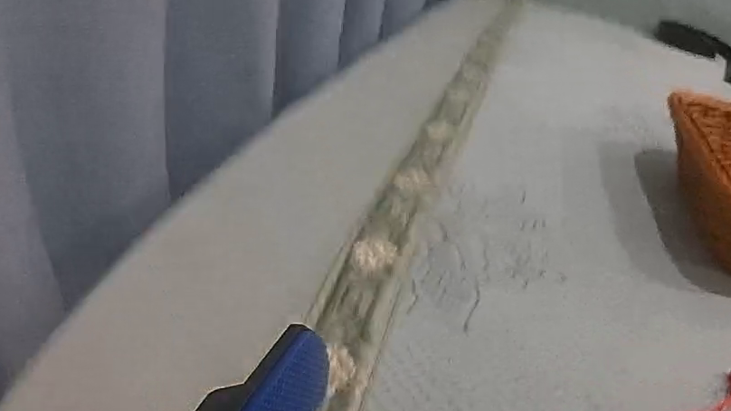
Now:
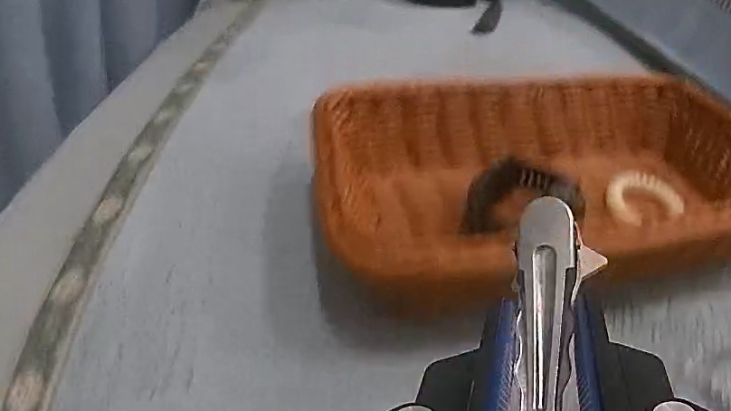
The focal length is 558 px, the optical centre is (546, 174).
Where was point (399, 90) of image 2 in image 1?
[727, 107]
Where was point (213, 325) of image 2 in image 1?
[576, 242]
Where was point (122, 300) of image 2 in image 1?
[479, 204]
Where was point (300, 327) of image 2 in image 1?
[652, 261]
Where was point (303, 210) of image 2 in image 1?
[633, 180]
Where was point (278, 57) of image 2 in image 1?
[561, 55]
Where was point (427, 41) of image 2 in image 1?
[688, 78]
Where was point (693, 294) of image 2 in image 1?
out of view
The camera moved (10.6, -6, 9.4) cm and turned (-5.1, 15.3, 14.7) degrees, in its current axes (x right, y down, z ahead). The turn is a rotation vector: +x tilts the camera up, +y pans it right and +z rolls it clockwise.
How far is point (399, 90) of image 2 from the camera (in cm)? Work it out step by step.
Match in image 1: (727, 107)
Lens distortion: too large to triangulate
Depth ≈ 36.8 cm
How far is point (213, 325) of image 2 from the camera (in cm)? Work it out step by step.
Match in image 1: (576, 242)
Lens distortion: too large to triangulate
Depth ≈ 24.1 cm
